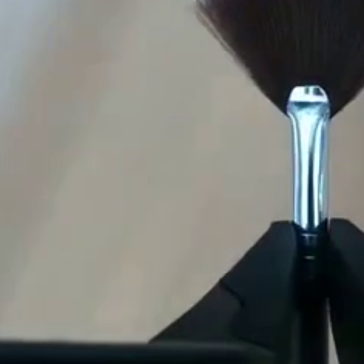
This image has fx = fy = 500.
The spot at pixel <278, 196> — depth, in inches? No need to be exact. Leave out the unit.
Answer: 7
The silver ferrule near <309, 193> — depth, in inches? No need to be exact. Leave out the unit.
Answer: 4
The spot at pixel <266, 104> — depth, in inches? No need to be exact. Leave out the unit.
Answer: 7
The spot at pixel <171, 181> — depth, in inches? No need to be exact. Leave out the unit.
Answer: 7
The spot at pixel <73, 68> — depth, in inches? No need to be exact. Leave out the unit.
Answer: 8
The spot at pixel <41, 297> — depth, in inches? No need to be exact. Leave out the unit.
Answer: 8
